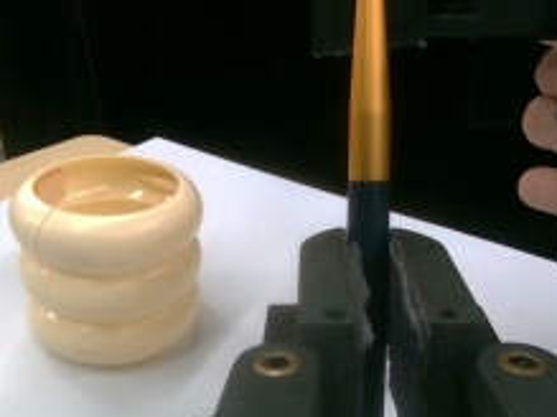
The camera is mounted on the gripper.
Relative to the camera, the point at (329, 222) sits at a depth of 20.1 inches.
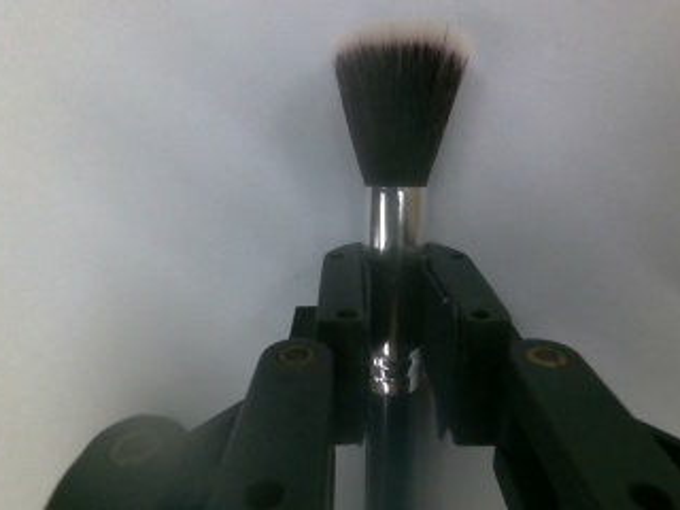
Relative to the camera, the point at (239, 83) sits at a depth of 4.2 inches.
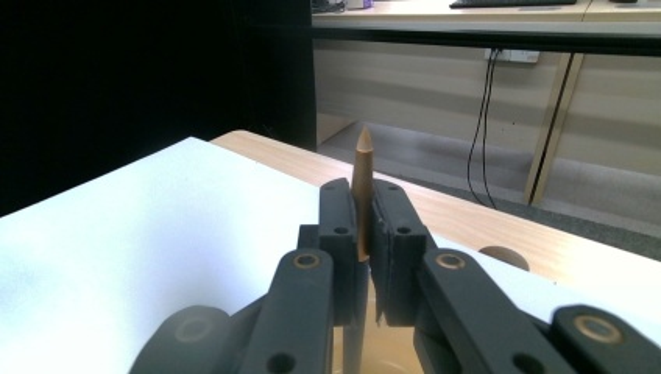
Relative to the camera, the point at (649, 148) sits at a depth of 43.1 inches.
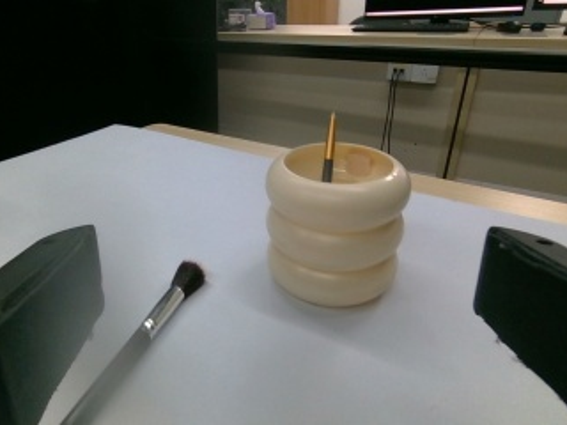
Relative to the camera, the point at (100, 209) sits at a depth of 16.4 inches.
